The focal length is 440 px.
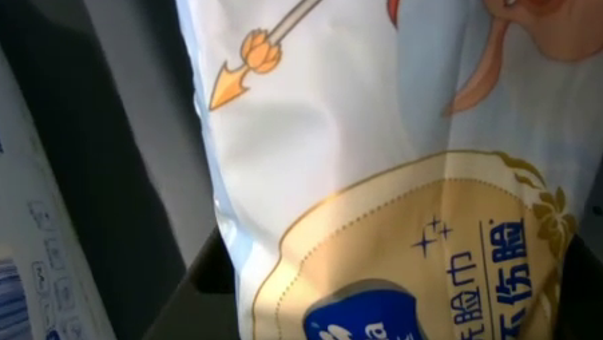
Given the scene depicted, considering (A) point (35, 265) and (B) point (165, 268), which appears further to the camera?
(B) point (165, 268)

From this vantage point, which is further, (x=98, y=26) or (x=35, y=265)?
(x=98, y=26)

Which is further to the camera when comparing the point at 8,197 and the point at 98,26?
the point at 98,26

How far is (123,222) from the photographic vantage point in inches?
7.77

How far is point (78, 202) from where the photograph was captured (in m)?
0.20

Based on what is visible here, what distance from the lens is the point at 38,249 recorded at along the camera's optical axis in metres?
0.13

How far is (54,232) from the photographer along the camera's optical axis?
0.15m

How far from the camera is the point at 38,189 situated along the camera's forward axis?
14.5cm

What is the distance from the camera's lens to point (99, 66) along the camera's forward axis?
0.20 metres

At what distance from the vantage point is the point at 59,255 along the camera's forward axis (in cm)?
14.5

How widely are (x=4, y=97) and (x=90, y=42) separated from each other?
66 mm

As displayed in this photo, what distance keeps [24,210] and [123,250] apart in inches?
2.71

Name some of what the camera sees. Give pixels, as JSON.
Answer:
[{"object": "pack", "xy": [415, 139]}]

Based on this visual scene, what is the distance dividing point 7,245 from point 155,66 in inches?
4.43

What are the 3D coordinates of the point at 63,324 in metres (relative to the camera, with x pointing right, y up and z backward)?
(-0.068, -0.045, -0.133)

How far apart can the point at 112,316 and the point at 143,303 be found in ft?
0.04

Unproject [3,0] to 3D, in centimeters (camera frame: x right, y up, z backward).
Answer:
(-12.7, 7.2, -20.1)

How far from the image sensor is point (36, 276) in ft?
0.41
